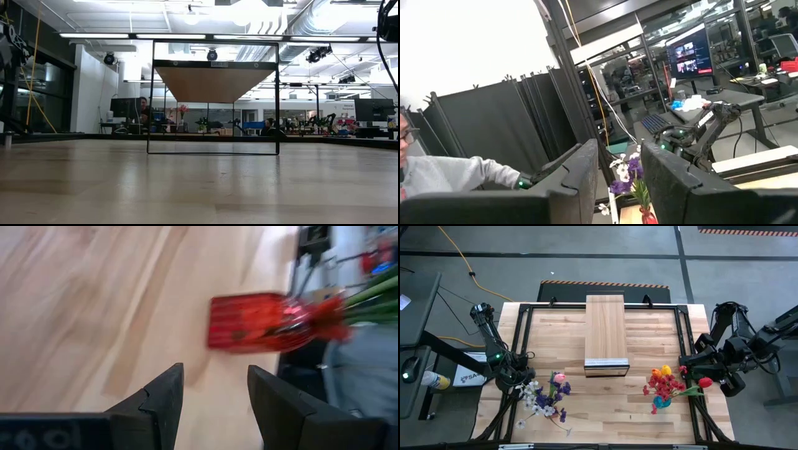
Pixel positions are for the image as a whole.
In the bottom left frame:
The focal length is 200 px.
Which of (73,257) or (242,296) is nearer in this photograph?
(73,257)

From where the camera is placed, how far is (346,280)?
3643 millimetres

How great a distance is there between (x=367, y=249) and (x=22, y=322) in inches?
206.36

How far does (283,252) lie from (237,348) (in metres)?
0.231

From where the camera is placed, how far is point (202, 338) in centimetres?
18.8

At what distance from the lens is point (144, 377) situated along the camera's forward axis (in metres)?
0.146

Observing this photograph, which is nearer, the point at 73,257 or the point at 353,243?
the point at 73,257

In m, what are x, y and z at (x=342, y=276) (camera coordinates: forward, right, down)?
(3.542, 2.539, -1.131)

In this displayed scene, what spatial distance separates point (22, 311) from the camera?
0.329 feet

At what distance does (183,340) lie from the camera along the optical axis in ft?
0.566

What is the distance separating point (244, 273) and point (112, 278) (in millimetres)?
160

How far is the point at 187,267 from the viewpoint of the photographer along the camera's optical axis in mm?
177

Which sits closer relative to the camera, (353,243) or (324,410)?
(324,410)

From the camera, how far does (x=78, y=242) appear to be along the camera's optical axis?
0.389 feet

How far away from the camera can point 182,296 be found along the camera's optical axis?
0.569 feet

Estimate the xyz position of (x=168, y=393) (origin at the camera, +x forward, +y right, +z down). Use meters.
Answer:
(0.073, -0.011, 0.019)

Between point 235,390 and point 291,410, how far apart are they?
16.0cm
